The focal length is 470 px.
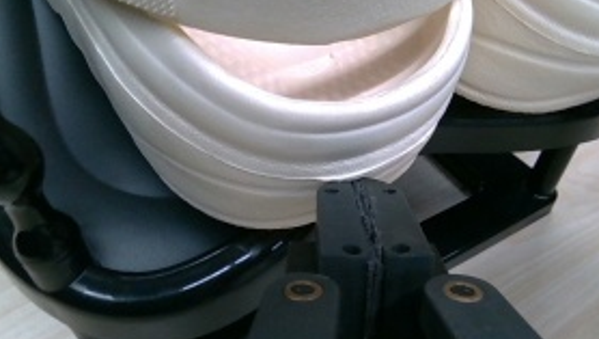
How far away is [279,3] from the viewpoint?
0.098 meters

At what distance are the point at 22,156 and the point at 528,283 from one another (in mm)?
247

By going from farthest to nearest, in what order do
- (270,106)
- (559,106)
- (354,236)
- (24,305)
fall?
(24,305) > (559,106) > (270,106) > (354,236)

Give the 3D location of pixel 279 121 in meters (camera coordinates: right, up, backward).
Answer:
(-0.005, 0.011, -0.108)

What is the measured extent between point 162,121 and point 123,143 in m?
0.038

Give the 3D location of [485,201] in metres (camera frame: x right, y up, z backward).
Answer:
(0.113, -0.020, -0.277)

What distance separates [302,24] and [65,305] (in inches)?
3.84

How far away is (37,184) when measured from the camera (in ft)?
0.362

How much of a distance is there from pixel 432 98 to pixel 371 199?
0.039 m

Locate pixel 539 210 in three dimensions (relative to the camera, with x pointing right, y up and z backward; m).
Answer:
(0.145, -0.025, -0.275)

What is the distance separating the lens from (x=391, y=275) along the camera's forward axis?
0.254 ft

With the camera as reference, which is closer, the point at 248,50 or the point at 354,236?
the point at 354,236

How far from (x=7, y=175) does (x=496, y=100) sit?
14.9cm

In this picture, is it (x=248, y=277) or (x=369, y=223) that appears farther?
(x=248, y=277)

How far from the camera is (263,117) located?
10.9 cm

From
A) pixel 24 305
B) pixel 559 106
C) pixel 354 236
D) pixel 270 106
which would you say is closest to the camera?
pixel 354 236

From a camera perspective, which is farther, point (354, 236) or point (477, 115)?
point (477, 115)

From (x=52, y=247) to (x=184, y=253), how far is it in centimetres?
3.3

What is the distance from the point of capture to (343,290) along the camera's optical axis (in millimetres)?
79

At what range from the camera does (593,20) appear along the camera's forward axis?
0.422 ft

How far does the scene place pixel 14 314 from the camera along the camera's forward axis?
239 millimetres

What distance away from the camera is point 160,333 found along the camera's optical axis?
0.436 feet

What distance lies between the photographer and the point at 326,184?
0.346 feet
